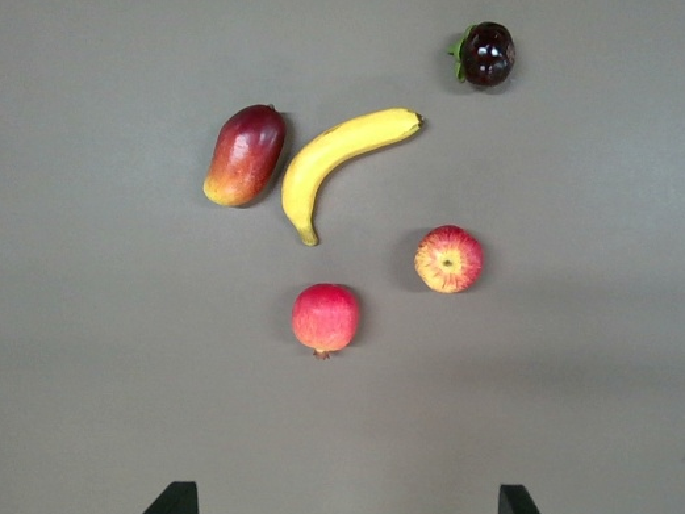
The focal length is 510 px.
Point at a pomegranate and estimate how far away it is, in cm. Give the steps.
Pixel: (325, 312)
Edge pixels: (292, 321), (358, 321)
Span in pixels = 358 - 292 = 66 px
True span ≈ 7.4 cm
Depth = focal length * true span / span in pixels = 510 * 7.4 / 66 = 57.2 cm
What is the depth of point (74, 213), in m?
0.620
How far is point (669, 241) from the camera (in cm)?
58.8
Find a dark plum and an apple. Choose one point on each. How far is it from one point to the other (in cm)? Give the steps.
Dark plum: at (485, 53), depth ≈ 51.4 cm
Apple: at (450, 254), depth ≈ 54.4 cm
Gap in the image plane ≈ 20.4 cm
Depth gap = 54.4 - 51.4 = 3.0 cm
Total distance = sqrt(gap in the image plane^2 + depth gap^2) = sqrt(20.4^2 + 3.0^2) = 20.6 cm
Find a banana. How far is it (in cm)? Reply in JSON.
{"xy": [363, 134], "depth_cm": 54.9}
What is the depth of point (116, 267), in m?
0.631
